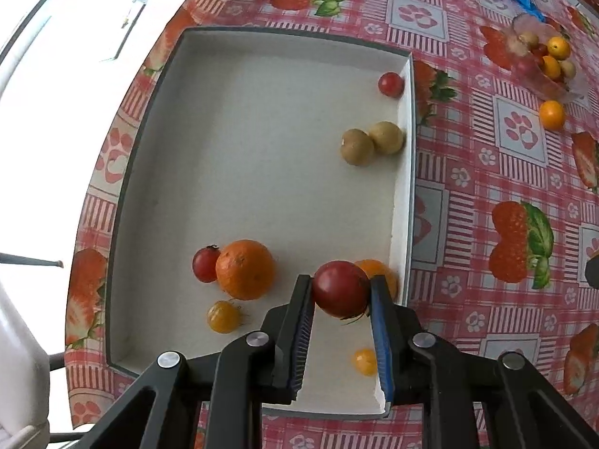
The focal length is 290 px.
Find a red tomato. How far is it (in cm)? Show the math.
Position in the image: (340, 283)
Opposite edges: (340, 260), (340, 318)
Size in the image = 318 - 260 = 58 px
Real size ≈ 2.3 cm
Distance from the camera = focal length * real size / size in the image = 290 * 2.3 / 58 = 11.5 cm
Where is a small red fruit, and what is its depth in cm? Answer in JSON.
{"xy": [390, 83], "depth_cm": 24.2}
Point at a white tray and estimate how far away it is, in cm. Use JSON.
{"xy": [247, 117], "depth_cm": 23.4}
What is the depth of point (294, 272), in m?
0.21
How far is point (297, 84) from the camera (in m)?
0.25
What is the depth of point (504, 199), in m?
0.25
